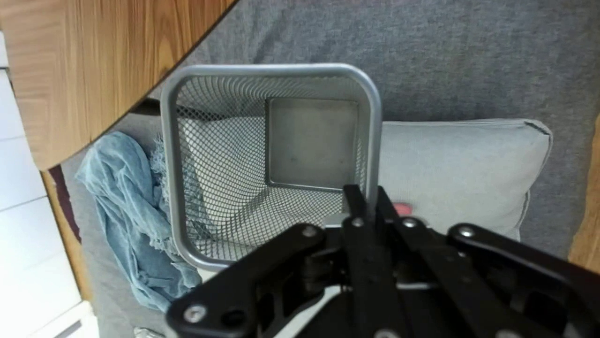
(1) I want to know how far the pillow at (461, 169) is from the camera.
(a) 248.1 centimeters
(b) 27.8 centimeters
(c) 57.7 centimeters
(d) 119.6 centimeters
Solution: c
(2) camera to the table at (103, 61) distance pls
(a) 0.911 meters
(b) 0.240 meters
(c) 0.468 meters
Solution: c
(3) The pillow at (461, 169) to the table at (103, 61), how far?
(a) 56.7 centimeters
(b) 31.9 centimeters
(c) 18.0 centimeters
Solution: a
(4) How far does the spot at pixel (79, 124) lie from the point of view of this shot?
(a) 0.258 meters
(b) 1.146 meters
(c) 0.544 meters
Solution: c
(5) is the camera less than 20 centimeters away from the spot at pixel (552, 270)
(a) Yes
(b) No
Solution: a
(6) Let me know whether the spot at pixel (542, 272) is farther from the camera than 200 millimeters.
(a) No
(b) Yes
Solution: a
